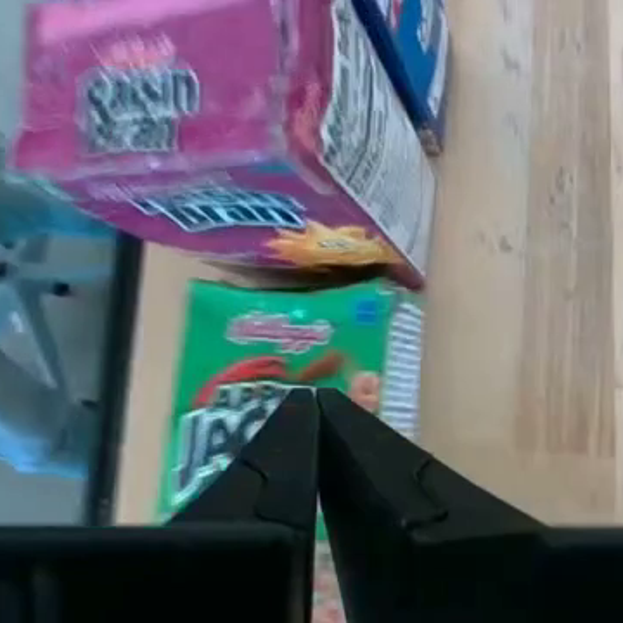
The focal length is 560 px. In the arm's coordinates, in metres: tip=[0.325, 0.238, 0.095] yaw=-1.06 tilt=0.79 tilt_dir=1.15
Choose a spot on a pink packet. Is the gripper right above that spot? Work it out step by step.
Pink packet: pixel (217, 130)
Spot straight below the gripper: (432, 427)
Error right in the picture ~ -0.006 m
Error up in the picture ~ 0.049 m
Picture right, in the arm's axes = (cos(yaw), sin(yaw)) = (cos(-1.06), sin(-1.06)) = (0.489, -0.872)
Picture up, in the arm's axes = (-sin(yaw), cos(yaw)) = (0.872, 0.489)
Move = error right * picture right + error up * picture up = -0.006 * (0.489, -0.872) + 0.049 * (0.872, 0.489) = (0.040, 0.029) m
Goal = tip + move = (0.325, 0.238) + (0.040, 0.029) = (0.365, 0.267) m
Length of the move = sqrt(0.040**2 + 0.029**2) = 0.049 m
Lined up (within 0.02 m)? 0.049 >= 0.02, so no
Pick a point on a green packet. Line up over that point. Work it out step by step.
Green packet: pixel (276, 340)
Spot straight below the gripper: (432, 427)
Error right in the picture ~ -0.035 m
Error up in the picture ~ 0.025 m
Picture right, in the arm's axes = (cos(yaw), sin(yaw)) = (cos(-1.06), sin(-1.06)) = (0.489, -0.872)
Picture up, in the arm's axes = (-sin(yaw), cos(yaw)) = (0.872, 0.489)
Move = error right * picture right + error up * picture up = -0.035 * (0.489, -0.872) + 0.025 * (0.872, 0.489) = (0.005, 0.043) m
Goal = tip + move = (0.325, 0.238) + (0.005, 0.043) = (0.330, 0.281) m
Length of the move = sqrt(0.005**2 + 0.043**2) = 0.043 m
Lined up already (within 0.02 m)? 0.043 >= 0.02, so no
